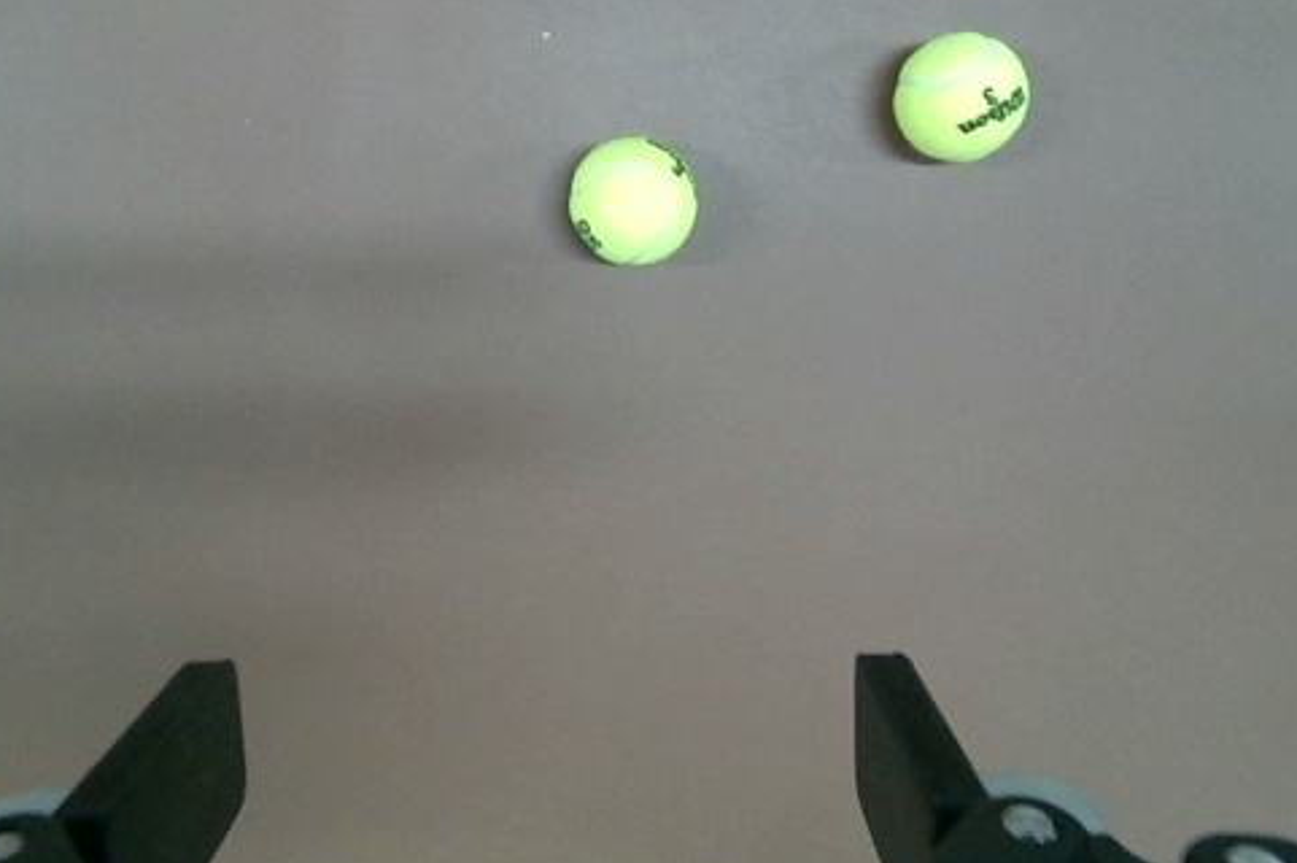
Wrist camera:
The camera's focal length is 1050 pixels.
Is the yellow-green tennis ball at [963, 95] small enough across to fit a 10 centimeters opening? True or false?
=> true
What's the depth to the yellow-green tennis ball at [963, 95]?
=> 54 centimeters
